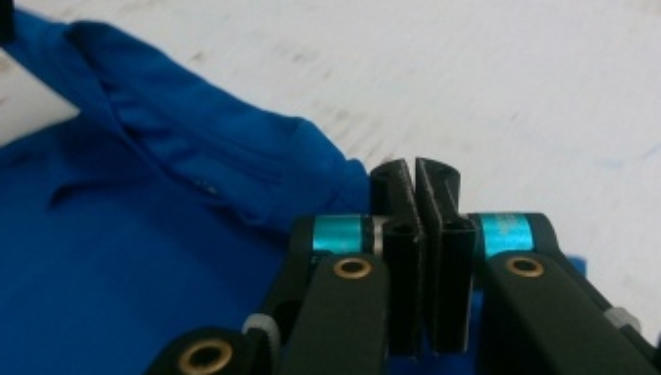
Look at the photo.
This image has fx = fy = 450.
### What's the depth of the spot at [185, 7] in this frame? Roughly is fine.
16 in.

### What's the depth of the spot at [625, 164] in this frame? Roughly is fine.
9 in.

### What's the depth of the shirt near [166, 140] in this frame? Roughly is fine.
8 in.

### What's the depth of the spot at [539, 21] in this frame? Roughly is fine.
13 in.

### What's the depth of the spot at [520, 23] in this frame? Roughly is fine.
13 in.

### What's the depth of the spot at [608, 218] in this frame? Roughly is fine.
8 in.

